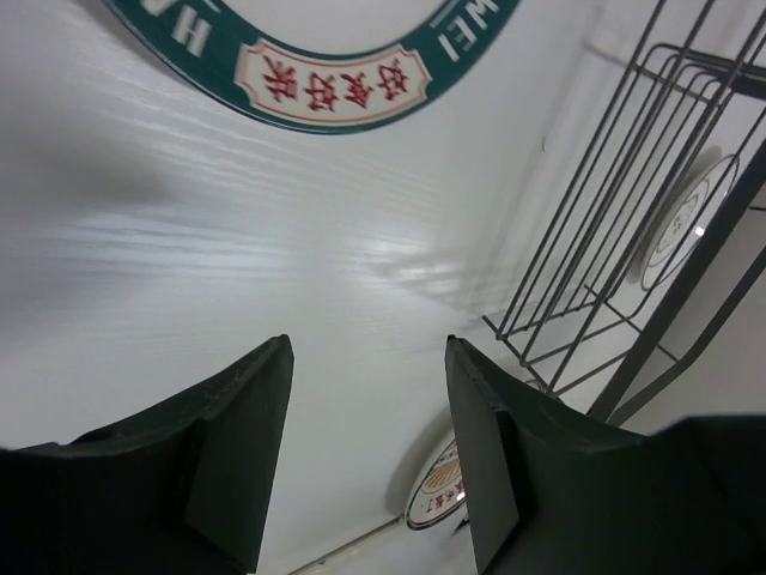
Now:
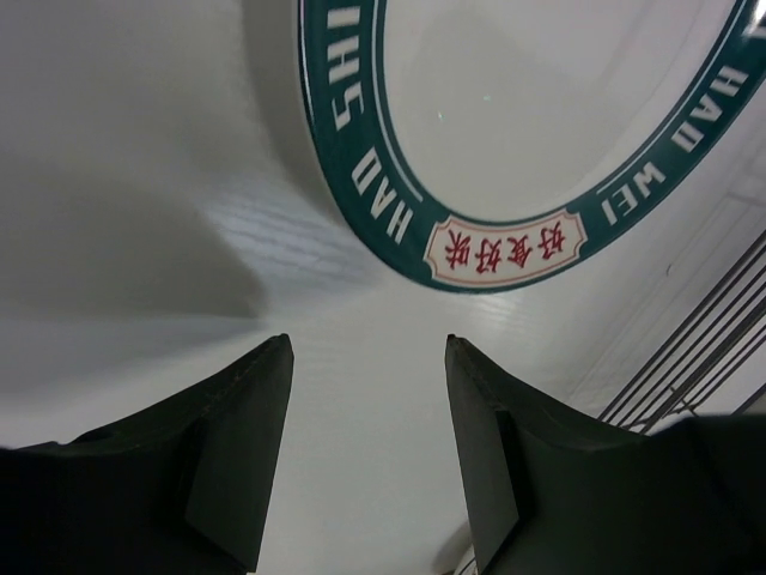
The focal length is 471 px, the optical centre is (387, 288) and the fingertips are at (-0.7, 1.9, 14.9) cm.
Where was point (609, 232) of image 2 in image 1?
[454, 71]
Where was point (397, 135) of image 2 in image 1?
out of view
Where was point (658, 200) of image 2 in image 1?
[496, 33]
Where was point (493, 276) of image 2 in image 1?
[332, 115]
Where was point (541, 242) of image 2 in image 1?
[381, 82]
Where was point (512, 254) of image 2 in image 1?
[350, 93]
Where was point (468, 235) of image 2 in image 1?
[291, 66]
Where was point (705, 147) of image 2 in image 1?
out of view
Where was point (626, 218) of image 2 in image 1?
[468, 54]
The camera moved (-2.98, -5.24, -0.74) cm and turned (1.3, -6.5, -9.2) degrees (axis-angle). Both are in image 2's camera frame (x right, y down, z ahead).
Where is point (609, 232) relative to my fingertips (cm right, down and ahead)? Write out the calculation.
Same point in image 1: (454, 71)
Lens distortion: small
Corrected for the turn = (454, 71) rotated by (-1.3, 6.5, 9.2) degrees = (542, 96)
Shift in y = 96 − 232 = -136 px
Pixels from centre = 96 − 288 = -192 px
Depth = (focal length × move down − pixels from centre × move ahead) ÷ shift = (471 × (-5.24) − (-192) × (-0.74)) ÷ (-136) = (-2468.04 − 142.08) ÷ (-136) = -2610.12 ÷ (-136) = 19.2 cm
Right of the camera = (x − centre x) × depth ÷ focal length = (609 − 387) × 19.2 ÷ 471 = 9.0 cm
Down from the camera = (y − centre y) × depth ÷ focal length = (232 − 288) × 19.2 ÷ 471 = -2.3 cm
Offset = (right, down, depth) − fingertips = (9.0, -2.3, 19.2) − (-0.7, 1.9, 14.9) = (9.7, -4.2, 4.3) cm
Would closing now pinch that exact spot? no
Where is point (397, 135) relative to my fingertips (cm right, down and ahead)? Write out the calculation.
Same point in image 1: out of view, so can't triangulate
Depth ≈ 12.7 cm
Right of the camera = (x − centre x) × depth ÷ focal length = (397 − 387) × 12.7 ÷ 471 = 0.3 cm
Down from the camera = (y − centre y) × depth ÷ focal length = (135 − 288) × 12.7 ÷ 471 = -4.1 cm
Offset = (right, down, depth) − fingertips = (0.3, -4.1, 12.7) − (-0.7, 1.9, 14.9) = (1.0, -6.0, -2.2) cm
Would closing now pinch that exact spot? no
